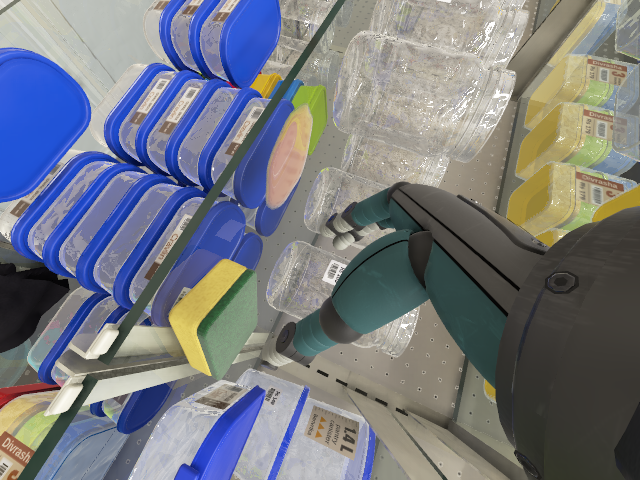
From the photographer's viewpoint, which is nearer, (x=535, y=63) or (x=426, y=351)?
(x=426, y=351)

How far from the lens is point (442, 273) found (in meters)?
0.064

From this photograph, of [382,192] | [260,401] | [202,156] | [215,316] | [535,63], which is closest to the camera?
[382,192]

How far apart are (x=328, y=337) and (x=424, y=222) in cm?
5.4

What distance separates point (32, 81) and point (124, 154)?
4.97 inches

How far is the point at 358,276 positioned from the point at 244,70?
1.528 feet

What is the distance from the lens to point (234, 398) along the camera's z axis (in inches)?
10.45

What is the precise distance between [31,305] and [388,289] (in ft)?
1.683

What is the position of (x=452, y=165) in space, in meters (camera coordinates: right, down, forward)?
(0.349, -0.196, 0.659)

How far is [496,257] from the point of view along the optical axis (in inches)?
2.22

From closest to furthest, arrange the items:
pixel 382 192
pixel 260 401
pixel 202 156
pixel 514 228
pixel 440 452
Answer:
pixel 514 228 < pixel 382 192 < pixel 260 401 < pixel 202 156 < pixel 440 452

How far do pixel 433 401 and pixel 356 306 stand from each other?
520mm

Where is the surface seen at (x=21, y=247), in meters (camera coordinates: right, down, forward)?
(-0.376, 0.009, 0.315)

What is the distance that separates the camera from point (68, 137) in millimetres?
321

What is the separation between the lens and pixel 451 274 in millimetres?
62

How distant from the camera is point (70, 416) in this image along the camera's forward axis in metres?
0.132

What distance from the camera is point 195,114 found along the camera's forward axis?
1.164 feet

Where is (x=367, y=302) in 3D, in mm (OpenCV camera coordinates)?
(15, 20, 80)

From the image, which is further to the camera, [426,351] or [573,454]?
[426,351]

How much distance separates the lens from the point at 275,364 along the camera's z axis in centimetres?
11.7

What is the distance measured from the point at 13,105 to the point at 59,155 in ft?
0.205

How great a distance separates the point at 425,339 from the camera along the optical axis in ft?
1.670
